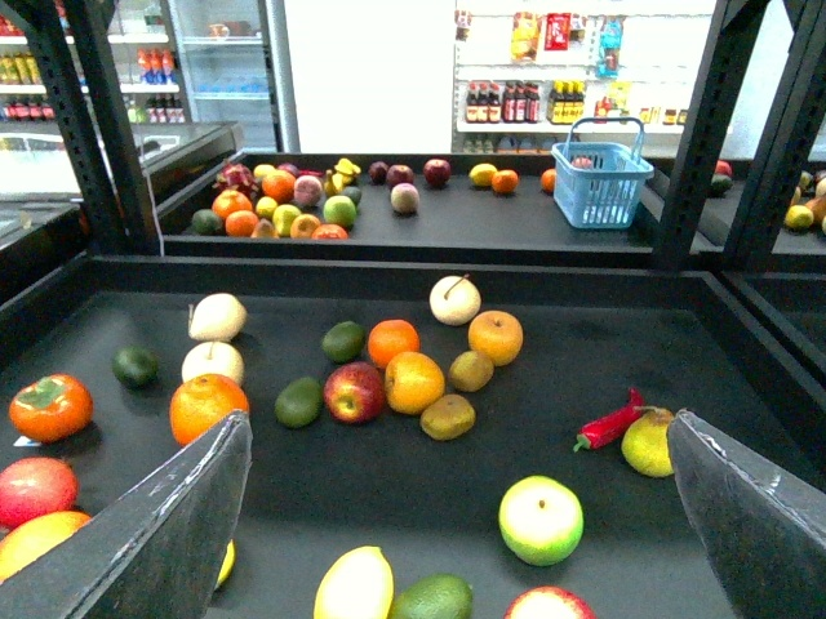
Would pushing the red apple at x=352, y=393 to the left, as seen from the camera, move it toward the red chilli?
Options: yes | no
no

Suppose the lemon is centered in the frame; which way should the camera turn to center the red chilli instead, right or left?
Options: left | right
right

Which half of the picture would contain the green-white apple at x=541, y=519, left or right, after a flip that keeps the left and right edges where they are?
Options: right | left
right

Split the photo with one vertical cut so the lemon and the pear land in different parts: is the pear in the left or right part?
Options: right | left
right

Moving the pear which way, left or right, would make it more off-centre in the picture?
Options: left | right
right

If you traced a finger across the picture starting from its right side, would it hit the red apple at x=352, y=393 after the green-white apple at x=541, y=519?
Options: yes | no
yes

